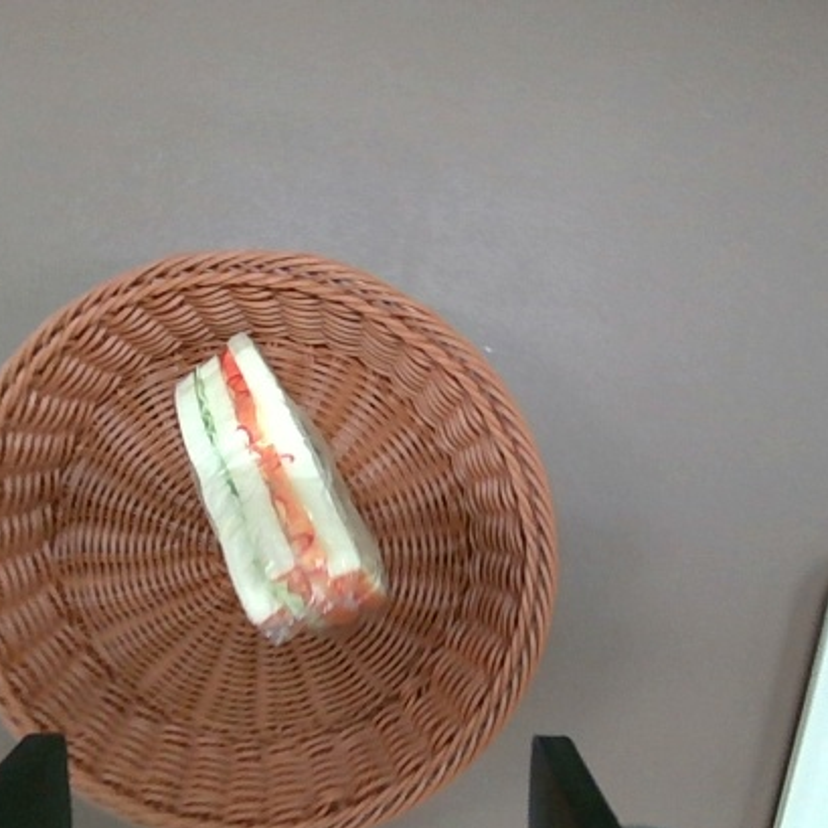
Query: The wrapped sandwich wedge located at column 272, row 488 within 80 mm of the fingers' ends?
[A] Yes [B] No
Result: [B]
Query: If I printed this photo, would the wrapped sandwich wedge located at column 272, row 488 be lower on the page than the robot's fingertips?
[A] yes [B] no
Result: [B]
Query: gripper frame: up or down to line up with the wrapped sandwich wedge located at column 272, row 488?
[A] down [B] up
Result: [B]
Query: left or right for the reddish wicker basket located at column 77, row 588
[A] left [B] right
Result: [A]
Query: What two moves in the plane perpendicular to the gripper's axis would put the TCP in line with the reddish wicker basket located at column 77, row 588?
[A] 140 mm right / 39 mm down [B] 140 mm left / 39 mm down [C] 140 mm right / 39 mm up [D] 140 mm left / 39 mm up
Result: [B]
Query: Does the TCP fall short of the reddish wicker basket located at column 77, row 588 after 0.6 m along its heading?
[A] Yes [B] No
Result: [B]
